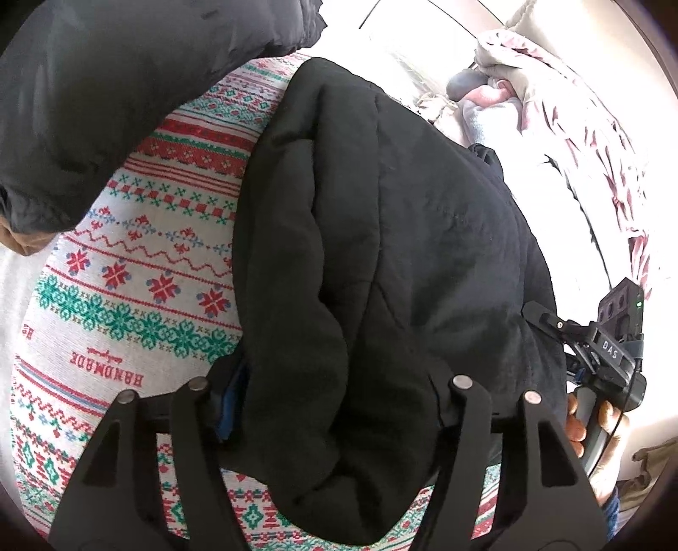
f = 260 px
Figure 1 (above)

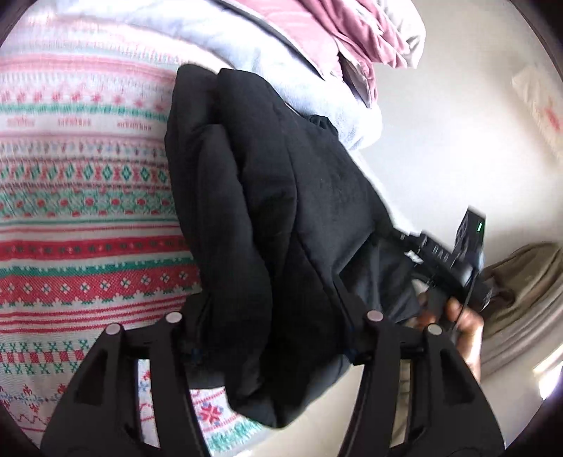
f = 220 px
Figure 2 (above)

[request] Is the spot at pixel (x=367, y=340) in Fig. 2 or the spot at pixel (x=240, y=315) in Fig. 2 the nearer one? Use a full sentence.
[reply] Between the spot at pixel (x=367, y=340) in Fig. 2 and the spot at pixel (x=240, y=315) in Fig. 2, the one more in the foreground is the spot at pixel (x=367, y=340) in Fig. 2.
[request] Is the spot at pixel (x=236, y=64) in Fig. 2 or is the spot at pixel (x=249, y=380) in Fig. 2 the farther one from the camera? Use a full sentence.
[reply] Depth comparison of the spot at pixel (x=236, y=64) in Fig. 2 and the spot at pixel (x=249, y=380) in Fig. 2: the farther is the spot at pixel (x=236, y=64) in Fig. 2.
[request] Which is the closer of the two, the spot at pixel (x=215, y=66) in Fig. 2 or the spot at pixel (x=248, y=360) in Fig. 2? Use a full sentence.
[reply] Comparing the spot at pixel (x=215, y=66) in Fig. 2 with the spot at pixel (x=248, y=360) in Fig. 2, the nearer to the camera is the spot at pixel (x=248, y=360) in Fig. 2.
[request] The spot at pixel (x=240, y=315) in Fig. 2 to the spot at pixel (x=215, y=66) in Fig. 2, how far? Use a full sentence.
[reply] The estimated distance from the spot at pixel (x=215, y=66) in Fig. 2 to the spot at pixel (x=240, y=315) in Fig. 2 is 19.6 inches.
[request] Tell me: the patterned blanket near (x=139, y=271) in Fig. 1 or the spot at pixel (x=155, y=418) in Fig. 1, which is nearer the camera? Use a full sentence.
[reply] Looking at the patterned blanket near (x=139, y=271) in Fig. 1 and the spot at pixel (x=155, y=418) in Fig. 1, the camera sits closer to the spot at pixel (x=155, y=418) in Fig. 1.
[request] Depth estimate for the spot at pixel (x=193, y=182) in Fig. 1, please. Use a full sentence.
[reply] The picture puts the spot at pixel (x=193, y=182) in Fig. 1 at a depth of 5.7 inches.
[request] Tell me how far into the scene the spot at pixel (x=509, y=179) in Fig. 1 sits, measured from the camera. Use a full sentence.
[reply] Along the camera's viewing axis, the spot at pixel (x=509, y=179) in Fig. 1 is 15.3 inches out.
